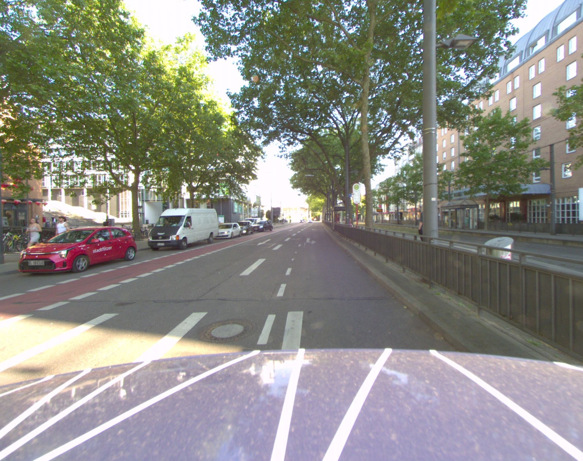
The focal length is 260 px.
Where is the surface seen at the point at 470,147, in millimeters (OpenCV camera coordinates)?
(16661, -7671, 22829)

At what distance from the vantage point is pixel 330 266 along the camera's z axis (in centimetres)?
886

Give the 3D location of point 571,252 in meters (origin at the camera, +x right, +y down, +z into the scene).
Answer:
(13.06, 1.02, 11.41)

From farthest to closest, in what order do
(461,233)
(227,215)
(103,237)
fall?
(227,215), (461,233), (103,237)

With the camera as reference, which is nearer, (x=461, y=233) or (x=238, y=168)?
(x=461, y=233)

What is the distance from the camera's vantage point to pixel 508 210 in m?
37.2

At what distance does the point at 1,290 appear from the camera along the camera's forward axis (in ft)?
23.8

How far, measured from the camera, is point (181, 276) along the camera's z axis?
836 cm

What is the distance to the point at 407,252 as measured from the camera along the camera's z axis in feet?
19.4

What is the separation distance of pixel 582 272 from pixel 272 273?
9.34 m

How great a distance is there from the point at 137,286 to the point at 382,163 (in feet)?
141

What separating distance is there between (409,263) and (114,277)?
28.9ft

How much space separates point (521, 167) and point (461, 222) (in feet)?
29.1

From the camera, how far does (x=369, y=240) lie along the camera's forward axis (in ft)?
31.7

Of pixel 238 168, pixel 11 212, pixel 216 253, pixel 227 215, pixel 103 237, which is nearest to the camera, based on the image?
pixel 103 237

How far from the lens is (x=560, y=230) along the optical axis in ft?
54.6

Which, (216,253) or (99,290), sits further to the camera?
(216,253)

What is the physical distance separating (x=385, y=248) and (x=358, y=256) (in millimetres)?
2509

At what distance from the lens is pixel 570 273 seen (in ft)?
24.0

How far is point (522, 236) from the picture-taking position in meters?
16.8

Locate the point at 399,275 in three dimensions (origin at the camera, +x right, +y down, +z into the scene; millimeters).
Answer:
(2784, 1160, 6486)

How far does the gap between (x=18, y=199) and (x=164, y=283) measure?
1079 cm
